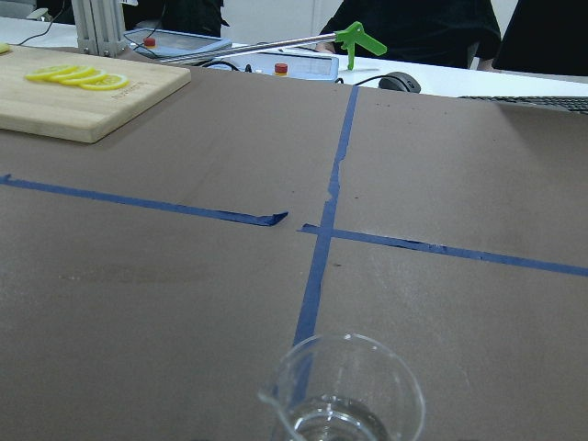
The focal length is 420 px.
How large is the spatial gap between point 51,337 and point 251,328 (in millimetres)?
104

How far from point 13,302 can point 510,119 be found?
1.940ft

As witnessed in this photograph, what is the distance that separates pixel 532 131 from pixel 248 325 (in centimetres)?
47.8

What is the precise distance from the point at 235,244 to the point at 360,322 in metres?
0.105

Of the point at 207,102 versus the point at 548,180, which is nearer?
the point at 548,180

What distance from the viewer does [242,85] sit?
0.611 meters

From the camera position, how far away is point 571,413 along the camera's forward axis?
0.682 feet

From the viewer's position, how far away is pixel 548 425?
0.660 ft

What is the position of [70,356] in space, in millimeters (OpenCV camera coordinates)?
(-113, 69, 213)

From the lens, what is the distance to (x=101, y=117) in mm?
429

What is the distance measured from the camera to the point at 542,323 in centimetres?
25.8

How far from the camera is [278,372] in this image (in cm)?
21.4

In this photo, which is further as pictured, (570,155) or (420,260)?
(570,155)

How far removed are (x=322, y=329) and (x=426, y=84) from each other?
0.981 meters

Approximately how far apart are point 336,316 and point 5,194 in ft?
0.900

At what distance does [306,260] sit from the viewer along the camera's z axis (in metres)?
0.291

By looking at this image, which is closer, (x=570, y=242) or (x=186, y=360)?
(x=186, y=360)

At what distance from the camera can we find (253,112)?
1.714 ft

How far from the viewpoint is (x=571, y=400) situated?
21.4 cm

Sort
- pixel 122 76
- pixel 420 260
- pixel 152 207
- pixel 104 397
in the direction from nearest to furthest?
pixel 104 397, pixel 420 260, pixel 152 207, pixel 122 76

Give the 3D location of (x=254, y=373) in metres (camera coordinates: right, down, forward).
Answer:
(-0.020, 0.077, 0.213)

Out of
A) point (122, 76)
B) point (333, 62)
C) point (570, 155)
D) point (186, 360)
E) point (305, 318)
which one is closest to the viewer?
point (186, 360)

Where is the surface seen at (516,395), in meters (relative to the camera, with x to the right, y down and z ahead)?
(0.112, 0.089, 0.214)
